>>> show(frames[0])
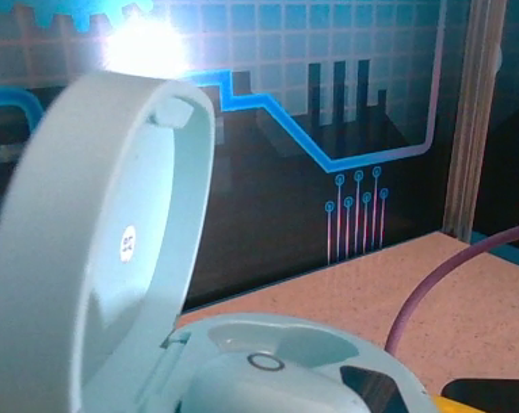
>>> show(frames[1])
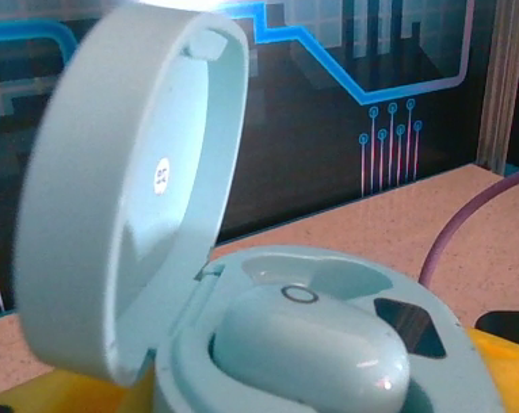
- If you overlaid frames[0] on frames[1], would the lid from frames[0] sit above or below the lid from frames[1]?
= below
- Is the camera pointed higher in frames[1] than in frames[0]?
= no
